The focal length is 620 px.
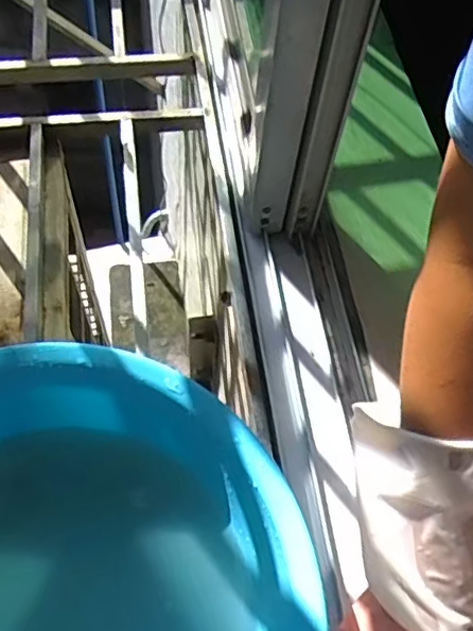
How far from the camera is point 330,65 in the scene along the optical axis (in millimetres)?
423

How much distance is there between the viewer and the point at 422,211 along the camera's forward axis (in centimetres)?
61.2

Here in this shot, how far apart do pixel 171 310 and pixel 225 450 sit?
1611 millimetres

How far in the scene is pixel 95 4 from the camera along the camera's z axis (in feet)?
4.04

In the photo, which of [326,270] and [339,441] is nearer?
[339,441]

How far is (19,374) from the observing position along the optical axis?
42.1 cm

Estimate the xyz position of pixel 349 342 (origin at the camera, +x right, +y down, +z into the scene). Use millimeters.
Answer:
(99, 23, 551)

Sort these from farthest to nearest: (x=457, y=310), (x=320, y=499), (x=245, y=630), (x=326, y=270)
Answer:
(x=326, y=270) > (x=320, y=499) > (x=245, y=630) > (x=457, y=310)

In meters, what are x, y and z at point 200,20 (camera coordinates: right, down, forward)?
(-0.044, -0.369, 0.767)

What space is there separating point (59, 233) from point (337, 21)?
0.35 metres

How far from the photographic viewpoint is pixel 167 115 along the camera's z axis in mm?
682

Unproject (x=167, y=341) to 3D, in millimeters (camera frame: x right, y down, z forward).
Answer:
(-218, 80, 1971)

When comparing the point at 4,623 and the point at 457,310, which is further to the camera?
the point at 4,623

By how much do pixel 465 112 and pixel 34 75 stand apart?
60.0cm

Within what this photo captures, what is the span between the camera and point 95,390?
437 millimetres

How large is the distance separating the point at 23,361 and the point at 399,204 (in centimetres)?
38.7

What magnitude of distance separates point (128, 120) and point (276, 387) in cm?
33.7

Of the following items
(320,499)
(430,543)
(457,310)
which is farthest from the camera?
(320,499)

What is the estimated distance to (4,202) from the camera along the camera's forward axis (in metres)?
0.63

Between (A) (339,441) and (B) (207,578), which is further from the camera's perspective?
(A) (339,441)

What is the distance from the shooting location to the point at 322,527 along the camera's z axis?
48.0 cm

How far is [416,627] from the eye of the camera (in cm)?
36.7

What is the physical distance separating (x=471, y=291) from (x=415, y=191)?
1.125 ft
